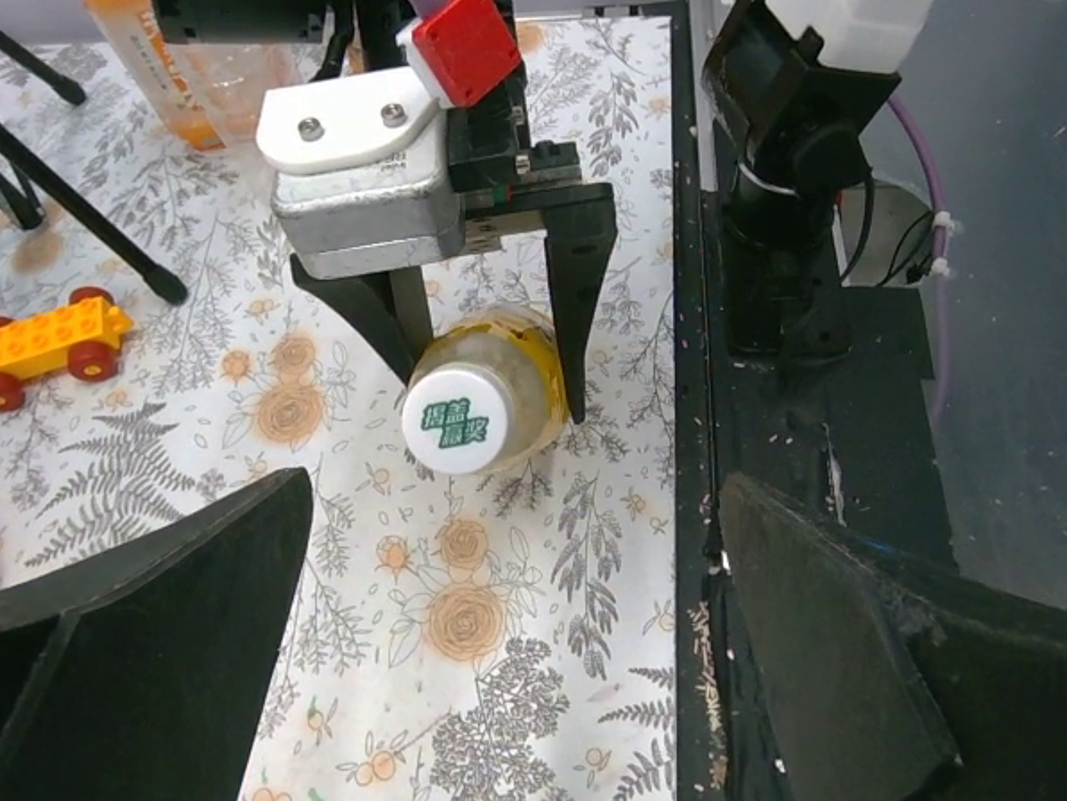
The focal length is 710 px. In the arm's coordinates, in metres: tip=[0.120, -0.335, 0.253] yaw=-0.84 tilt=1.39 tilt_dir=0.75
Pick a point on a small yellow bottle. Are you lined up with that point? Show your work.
Small yellow bottle: pixel (484, 407)
Spot straight below the gripper: (567, 668)
Error right in the image ≈ -0.011 m
Error up in the image ≈ 0.031 m
Image right, in the arm's axes = (cos(yaw), sin(yaw)) = (cos(-0.84), sin(-0.84)) = (0.667, -0.745)
Image up, in the arm's axes = (-sin(yaw), cos(yaw)) = (0.745, 0.667)
Move = error right * image right + error up * image up = -0.011 * (0.667, -0.745) + 0.031 * (0.745, 0.667) = (0.016, 0.029) m
Goal = tip + move = (0.120, -0.335) + (0.016, 0.029) = (0.136, -0.306) m
Length of the move = sqrt(0.016^2 + 0.029^2) = 0.033 m
Lined up (within 0.02 m)? 0.033 >= 0.02, so no
